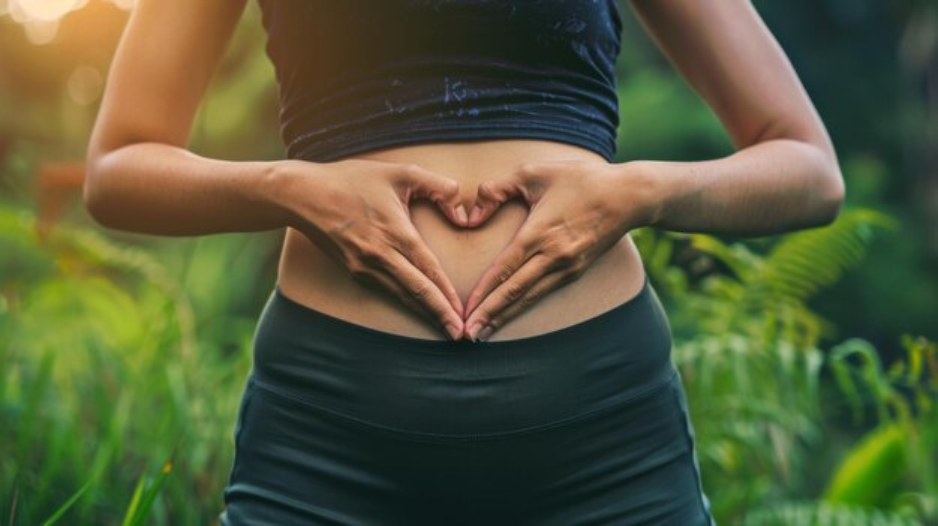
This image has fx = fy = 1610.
[request] Depth of the leggings waistband from the viewer?
A. 0.26 metres
B. 1.25 metres
C. 0.12 metres
D. 0.58 metres
[reply] B.
[request] How far off is the point at (433, 65) from whoever took this picture?
A. 1.32 metres
B. 0.61 metres
C. 2.83 metres
[reply] A.
[request] Quick one: depth of the point at (749, 119)?
A. 5.81 metres
B. 1.47 metres
C. 0.74 metres
D. 2.92 metres
[reply] B.
[request] depth of the point at (549, 183)
A. 1.29 metres
B. 0.27 metres
C. 0.76 metres
D. 0.45 metres
[reply] A.
[request] how far is it the leggings waistband at (463, 370) to the point at (749, 119)
A. 0.40 metres
B. 0.69 metres
C. 0.23 metres
D. 1.20 metres
[reply] A.
